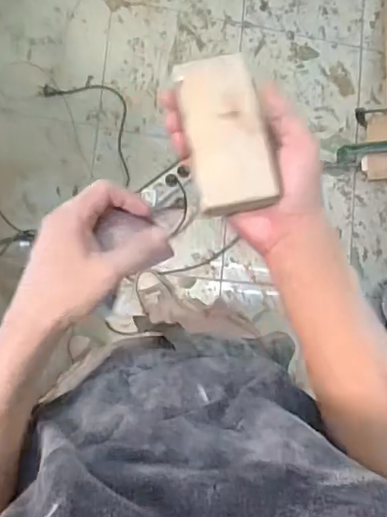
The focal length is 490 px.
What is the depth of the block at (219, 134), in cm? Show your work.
Edges: (211, 57), (243, 211)
Physical size ≈ 12.3 cm
Size in pixels = √((243 - 211)² + (211 - 57)²) = 157 px
Depth = focal length · physical size / size in pixels = 490 · 12.3 / 157 = 38.4 cm
